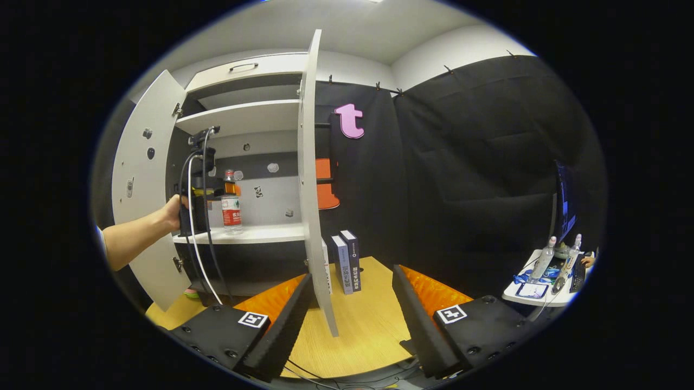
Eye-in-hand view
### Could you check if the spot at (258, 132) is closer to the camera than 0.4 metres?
No.

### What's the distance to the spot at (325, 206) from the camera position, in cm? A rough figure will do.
I'd say 99 centimetres.

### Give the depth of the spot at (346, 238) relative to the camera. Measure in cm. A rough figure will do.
Approximately 69 centimetres.

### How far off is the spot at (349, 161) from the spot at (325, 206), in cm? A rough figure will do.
Straight line: 35 centimetres.

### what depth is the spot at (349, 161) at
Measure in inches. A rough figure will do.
41 inches, roughly.

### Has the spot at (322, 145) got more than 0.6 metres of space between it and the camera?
Yes.

